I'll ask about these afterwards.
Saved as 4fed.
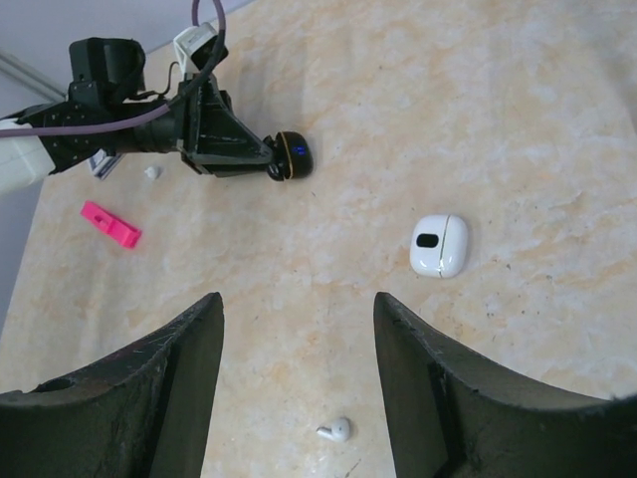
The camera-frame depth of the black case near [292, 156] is 0.453 m.
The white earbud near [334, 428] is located 0.250 m from the end effector's fingertips.
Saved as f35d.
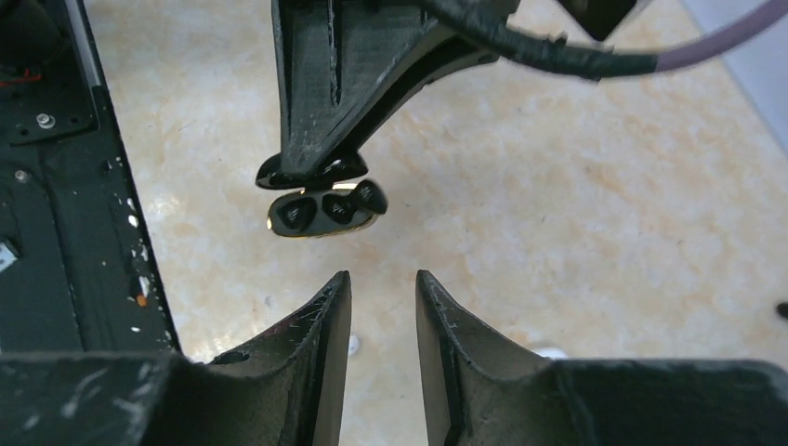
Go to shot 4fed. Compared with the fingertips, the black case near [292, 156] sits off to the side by 0.014 m to the left.
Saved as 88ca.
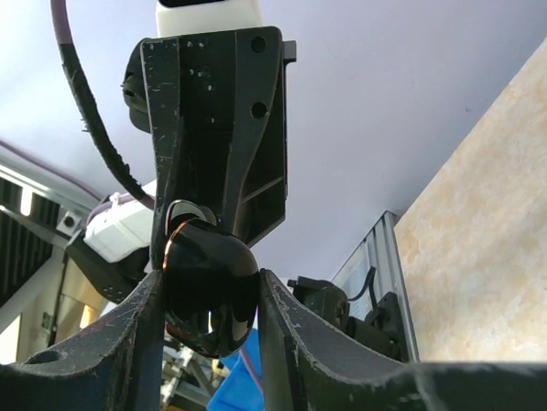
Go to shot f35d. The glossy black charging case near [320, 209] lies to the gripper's left.
